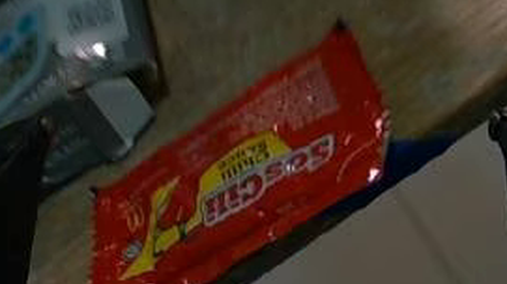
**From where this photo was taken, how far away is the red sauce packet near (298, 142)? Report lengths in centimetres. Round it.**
Approximately 16 cm.

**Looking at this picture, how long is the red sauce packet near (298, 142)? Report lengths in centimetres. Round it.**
Estimated 8 cm.

